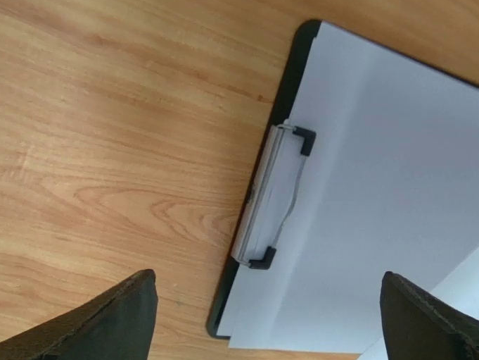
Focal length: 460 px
**How far ahead along the tool axis is the folder @ (406, 157) from the TCP? Answer in mm. Use a full sentence.**
Counting only the direction the gripper points, the folder @ (406, 157) is ahead of the jaw tips by 155 millimeters.

**Side of the folder @ (406, 157) with respect to the end effector: left or right? Use a full sentence.**
The lateral correction needed for the folder @ (406, 157) is to the right.

